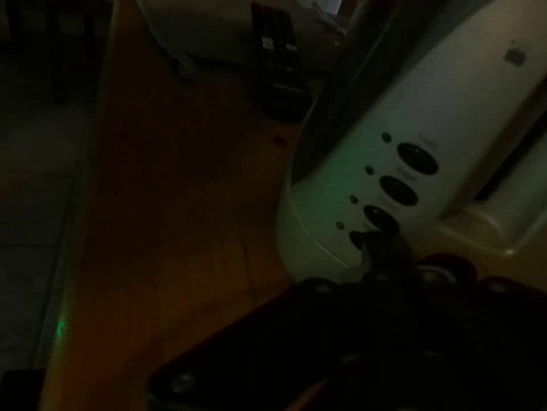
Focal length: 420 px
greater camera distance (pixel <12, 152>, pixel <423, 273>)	pixel <12, 152>
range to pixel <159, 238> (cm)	22.3
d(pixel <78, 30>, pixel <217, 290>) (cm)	216.7
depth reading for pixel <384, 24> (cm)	18.9
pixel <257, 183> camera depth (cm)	27.6
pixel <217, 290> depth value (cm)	20.9
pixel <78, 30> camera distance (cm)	200.8
